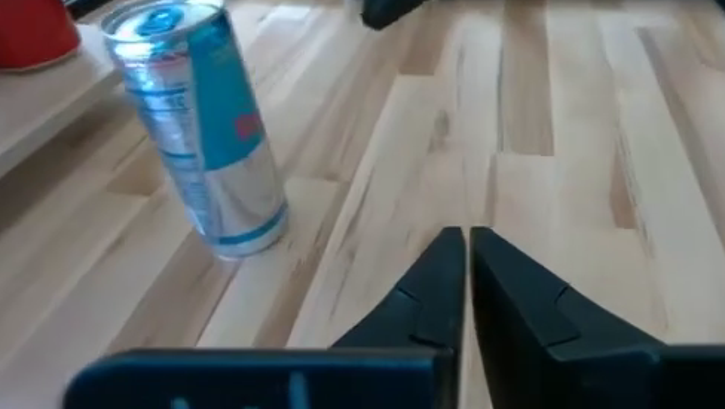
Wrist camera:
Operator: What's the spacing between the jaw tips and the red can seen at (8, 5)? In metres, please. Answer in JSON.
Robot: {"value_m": 0.399}
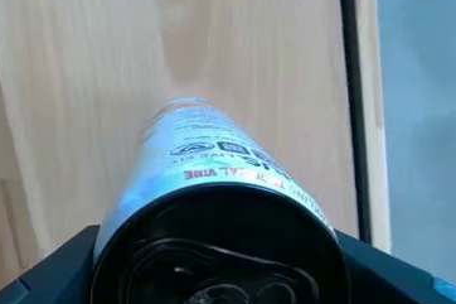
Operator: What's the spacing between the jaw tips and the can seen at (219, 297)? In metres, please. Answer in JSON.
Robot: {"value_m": 0.026}
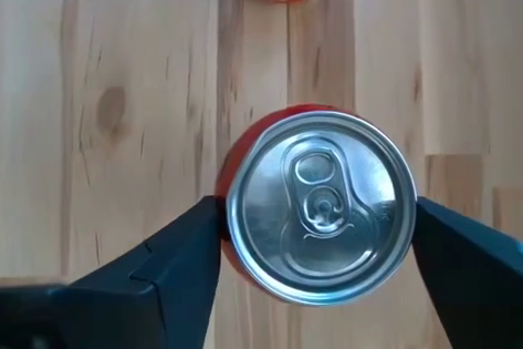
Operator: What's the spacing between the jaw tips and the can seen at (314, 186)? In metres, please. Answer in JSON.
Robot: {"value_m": 0.015}
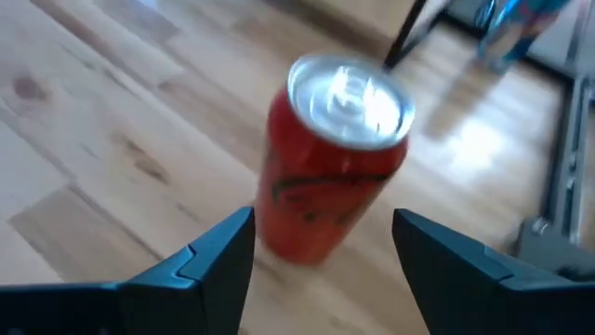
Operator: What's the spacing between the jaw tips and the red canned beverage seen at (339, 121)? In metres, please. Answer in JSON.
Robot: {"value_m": 0.037}
